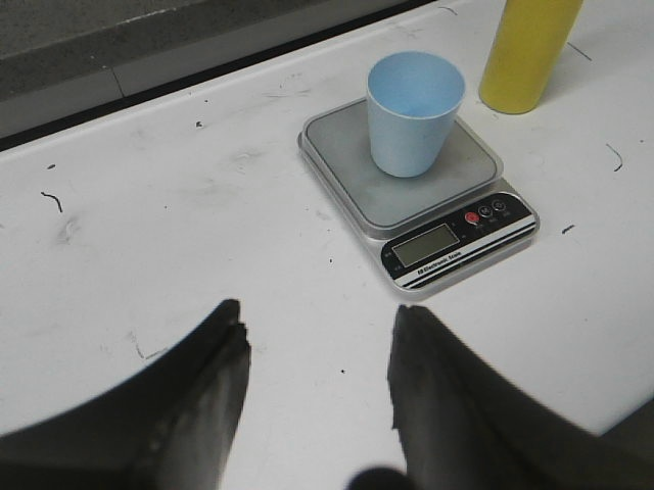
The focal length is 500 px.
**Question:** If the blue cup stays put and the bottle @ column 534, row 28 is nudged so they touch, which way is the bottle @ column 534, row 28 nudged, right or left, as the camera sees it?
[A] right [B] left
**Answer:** [B]

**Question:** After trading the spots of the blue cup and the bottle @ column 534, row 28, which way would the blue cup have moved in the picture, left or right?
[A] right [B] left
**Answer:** [A]

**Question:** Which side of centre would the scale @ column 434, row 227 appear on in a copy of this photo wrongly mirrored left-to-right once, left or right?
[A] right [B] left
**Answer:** [B]

